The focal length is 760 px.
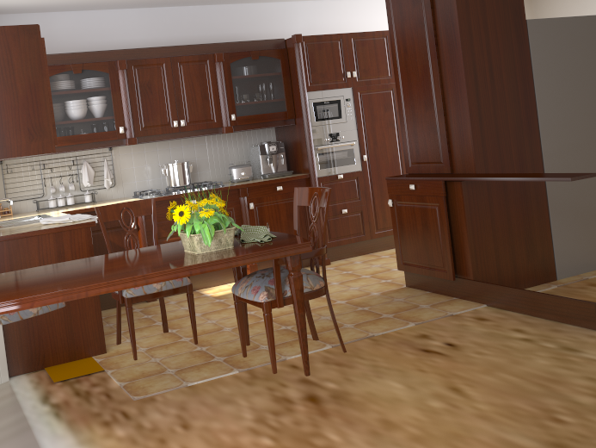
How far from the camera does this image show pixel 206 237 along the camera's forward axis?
121 inches

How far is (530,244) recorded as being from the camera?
16.7 ft

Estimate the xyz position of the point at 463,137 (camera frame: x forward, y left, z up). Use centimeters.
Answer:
(492, -106, 56)

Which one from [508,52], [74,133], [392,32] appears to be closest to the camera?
[508,52]

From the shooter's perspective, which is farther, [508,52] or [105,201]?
[105,201]

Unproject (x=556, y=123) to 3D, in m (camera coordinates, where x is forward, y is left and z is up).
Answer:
(5.17, -1.75, 0.68)

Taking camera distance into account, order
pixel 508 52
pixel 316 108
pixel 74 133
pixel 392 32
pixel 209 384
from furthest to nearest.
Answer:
pixel 316 108 → pixel 74 133 → pixel 392 32 → pixel 508 52 → pixel 209 384

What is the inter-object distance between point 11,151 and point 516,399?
304 cm

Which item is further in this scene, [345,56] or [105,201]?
[345,56]

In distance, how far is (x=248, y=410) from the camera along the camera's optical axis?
11.5ft

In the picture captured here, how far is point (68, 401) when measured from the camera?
12.9ft

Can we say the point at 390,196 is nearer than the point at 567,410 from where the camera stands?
No

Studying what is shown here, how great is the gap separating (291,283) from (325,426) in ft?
1.97

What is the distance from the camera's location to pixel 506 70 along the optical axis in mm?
4950

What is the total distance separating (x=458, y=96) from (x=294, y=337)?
6.06 ft

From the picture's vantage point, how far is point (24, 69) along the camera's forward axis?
439 centimetres

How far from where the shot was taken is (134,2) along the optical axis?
6.19m

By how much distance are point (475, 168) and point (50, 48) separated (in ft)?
11.9

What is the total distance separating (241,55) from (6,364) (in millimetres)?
3287

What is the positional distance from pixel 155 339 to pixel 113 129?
6.31ft

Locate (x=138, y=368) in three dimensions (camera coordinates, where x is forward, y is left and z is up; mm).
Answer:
(4328, 898, -802)

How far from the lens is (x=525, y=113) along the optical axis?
16.5 feet

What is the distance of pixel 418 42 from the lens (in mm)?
5111
